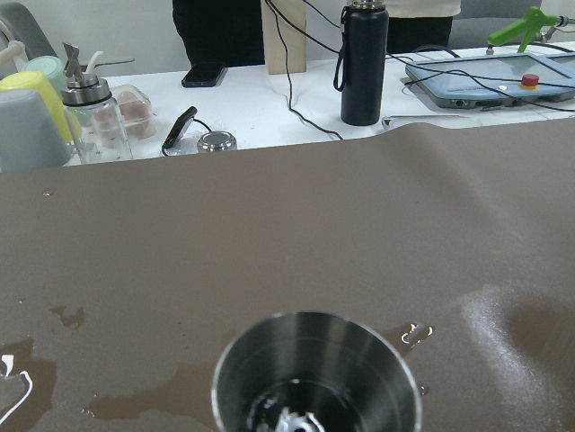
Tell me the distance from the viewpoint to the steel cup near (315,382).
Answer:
21.3 centimeters
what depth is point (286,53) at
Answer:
98.3 centimeters
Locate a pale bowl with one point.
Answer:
I can't find the pale bowl in this picture.
